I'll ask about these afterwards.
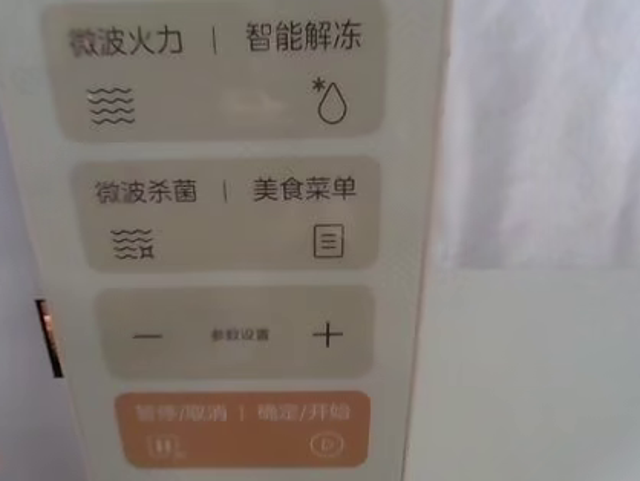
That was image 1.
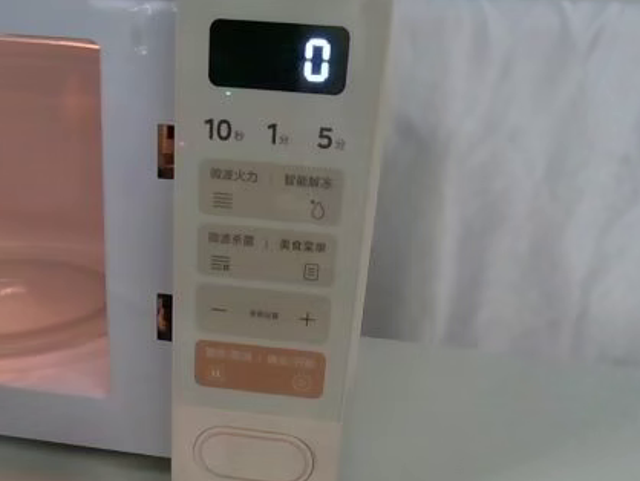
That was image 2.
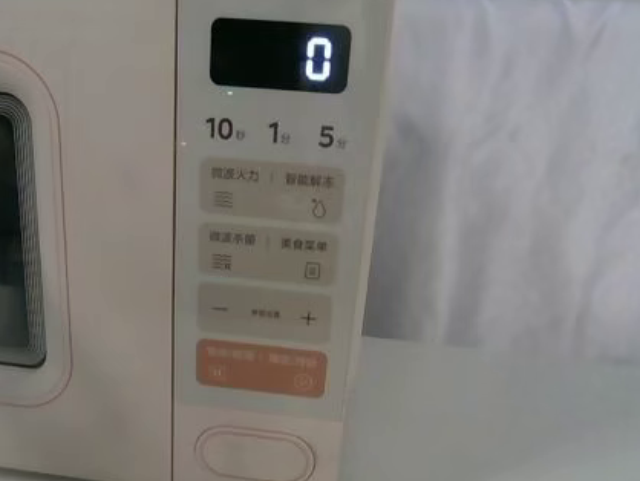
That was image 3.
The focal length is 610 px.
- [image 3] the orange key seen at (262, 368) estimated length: 2.3 in
